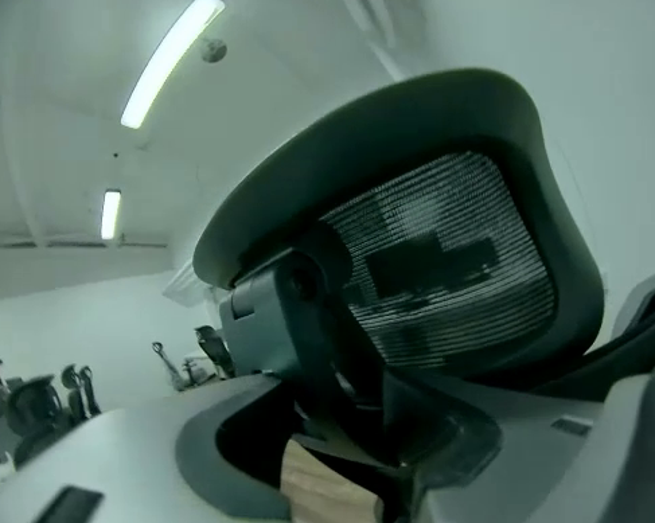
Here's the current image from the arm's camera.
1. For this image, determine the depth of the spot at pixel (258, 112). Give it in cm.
192.2 centimeters
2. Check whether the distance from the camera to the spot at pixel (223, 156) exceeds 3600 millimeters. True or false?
False
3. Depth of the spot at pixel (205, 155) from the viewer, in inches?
87.0 inches
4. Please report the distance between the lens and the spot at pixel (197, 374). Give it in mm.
2586 millimeters
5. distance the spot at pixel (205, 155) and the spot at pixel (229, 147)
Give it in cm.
33.1 centimeters
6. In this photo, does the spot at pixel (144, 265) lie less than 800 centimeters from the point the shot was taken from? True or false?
True
